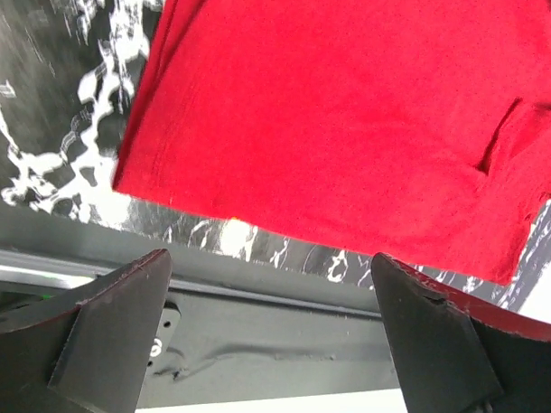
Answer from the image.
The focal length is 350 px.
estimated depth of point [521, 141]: 46.5 cm
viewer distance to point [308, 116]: 28.7 cm
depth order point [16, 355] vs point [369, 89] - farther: point [369, 89]
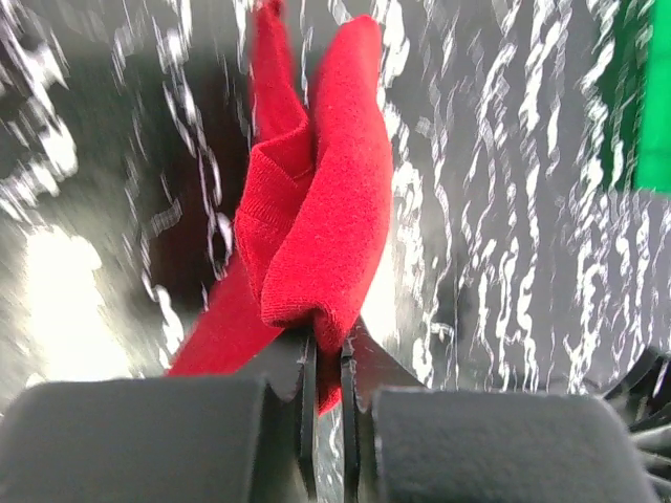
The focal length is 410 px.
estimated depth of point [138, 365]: 32.2 cm
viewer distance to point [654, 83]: 55.4 cm
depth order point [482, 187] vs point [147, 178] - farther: point [482, 187]
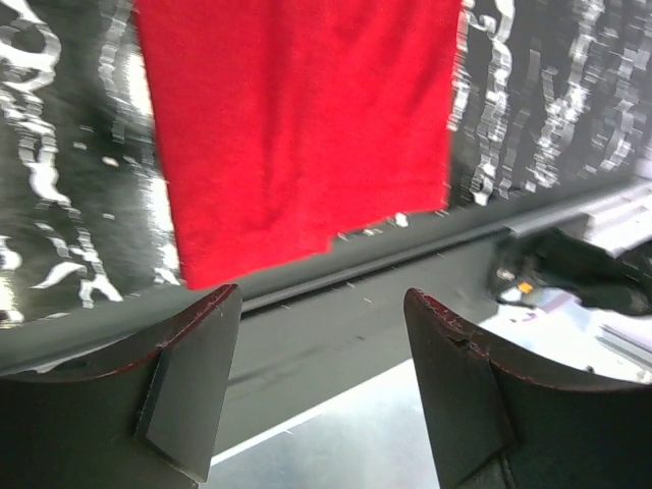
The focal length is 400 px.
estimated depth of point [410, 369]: 43.0 cm
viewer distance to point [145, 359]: 7.9 cm
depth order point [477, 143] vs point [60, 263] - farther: point [477, 143]
